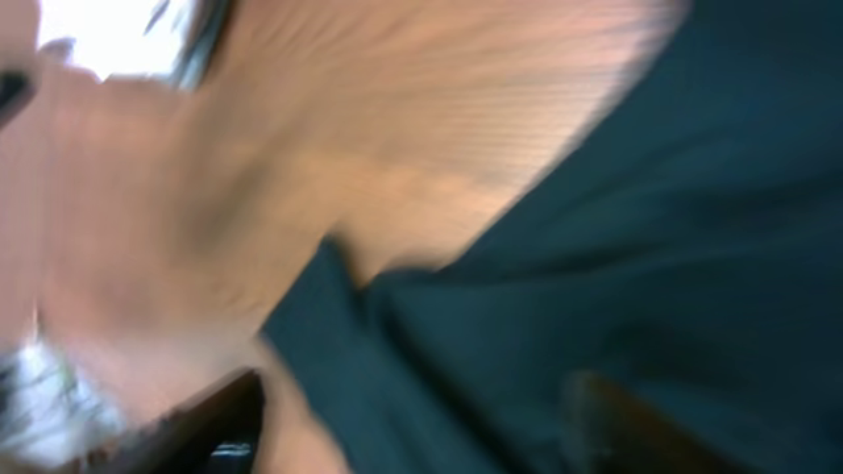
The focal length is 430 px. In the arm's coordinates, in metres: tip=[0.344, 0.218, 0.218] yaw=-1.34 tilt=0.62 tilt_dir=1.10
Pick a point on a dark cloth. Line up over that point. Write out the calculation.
Dark cloth: at (651, 277)
Spot straight below the gripper: (575, 274)
Offset right in the image ≈ 0.046 m
Offset up in the image ≈ 0.003 m
Image right, in the arm's axes = (cos(yaw), sin(yaw)) = (cos(-1.34), sin(-1.34)) = (0.229, -0.973)
Image up, in the arm's axes = (-sin(yaw), cos(yaw)) = (0.973, 0.229)
Move = offset right × image right + offset up × image up = 0.046 × (0.229, -0.973) + 0.003 × (0.973, 0.229) = (0.013, -0.044) m
Goal = tip + move = (0.344, 0.218) + (0.013, -0.044) = (0.357, 0.174) m
Length of the move = √(0.013² + (-0.044)²) = 0.046 m
Lined up before moving (within 0.02 m)? 0.046 ≥ 0.02, so no
